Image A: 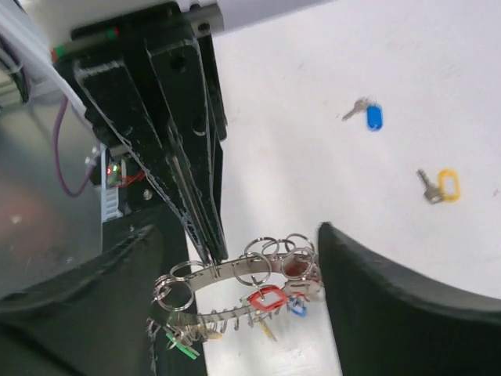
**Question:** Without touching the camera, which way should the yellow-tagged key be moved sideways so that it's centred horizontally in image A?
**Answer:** left

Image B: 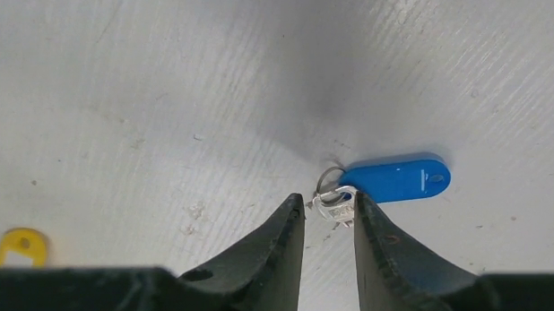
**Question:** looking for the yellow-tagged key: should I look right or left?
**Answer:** left

